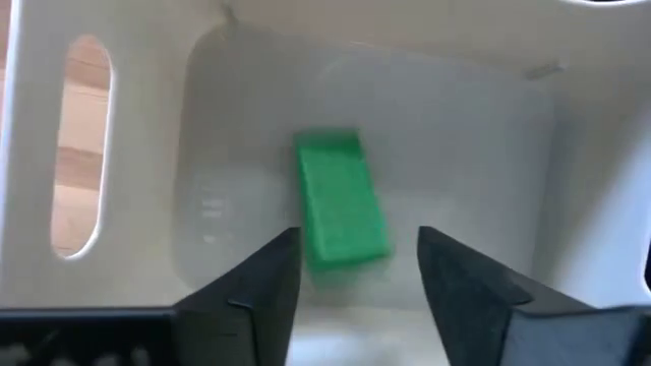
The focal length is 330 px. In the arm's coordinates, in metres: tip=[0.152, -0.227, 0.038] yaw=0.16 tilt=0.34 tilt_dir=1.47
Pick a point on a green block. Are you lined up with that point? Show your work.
Green block: at (344, 230)
Spot straight below the gripper: (350, 226)
Error right in the picture ≈ -0.002 m
Error up in the picture ≈ -0.002 m
Picture right, in the arm's axes = (cos(yaw), sin(yaw)) = (cos(0.16), sin(0.16)) = (0.987, 0.159)
Picture up, in the arm's axes = (-sin(yaw), cos(yaw)) = (-0.159, 0.987)
Move = error right × picture right + error up × picture up = -0.002 × (0.987, 0.159) + (-0.002) × (-0.159, 0.987) = (-0.002, -0.002) m
New position = tip + move = (0.152, -0.227) + (-0.002, -0.002) = (0.150, -0.229) m
Distance to move = √((-0.002)² + (-0.002)²) = 0.003 m
Lined up (within 0.02 m)? 0.003 < 0.02, so yes
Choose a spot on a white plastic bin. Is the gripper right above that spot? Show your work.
White plastic bin: at (491, 90)
Spot straight below the gripper: (350, 226)
Error right in the picture ≈ 0.073 m
Error up in the picture ≈ 0.063 m
Picture right, in the arm's axes = (cos(yaw), sin(yaw)) = (cos(0.16), sin(0.16)) = (0.987, 0.159)
Picture up, in the arm's axes = (-sin(yaw), cos(yaw)) = (-0.159, 0.987)
Move = error right × picture right + error up × picture up = 0.073 × (0.987, 0.159) + 0.063 × (-0.159, 0.987) = (0.062, 0.074) m
New position = tip + move = (0.152, -0.227) + (0.062, 0.074) = (0.214, -0.153) m
Distance to move = √(0.062² + 0.074²) = 0.097 m
Lined up (within 0.02 m)? 0.097 ≥ 0.02, so no
